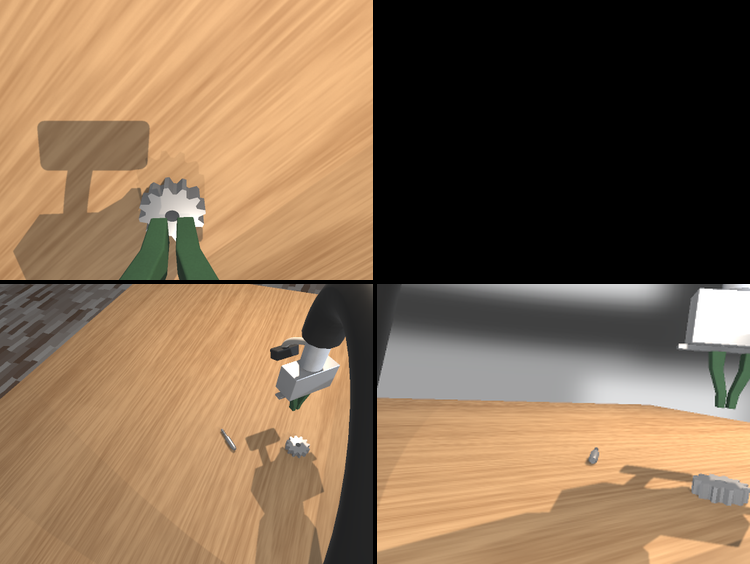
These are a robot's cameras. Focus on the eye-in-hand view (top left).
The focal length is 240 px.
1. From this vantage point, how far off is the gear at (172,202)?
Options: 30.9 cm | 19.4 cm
19.4 cm
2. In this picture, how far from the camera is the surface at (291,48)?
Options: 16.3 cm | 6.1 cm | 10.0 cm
16.3 cm
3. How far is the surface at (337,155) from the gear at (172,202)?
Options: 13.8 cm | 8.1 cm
13.8 cm
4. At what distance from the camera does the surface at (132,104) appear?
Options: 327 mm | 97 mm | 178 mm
178 mm
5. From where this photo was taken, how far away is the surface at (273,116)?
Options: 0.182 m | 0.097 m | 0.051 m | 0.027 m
0.182 m
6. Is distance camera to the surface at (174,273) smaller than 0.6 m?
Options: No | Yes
Yes
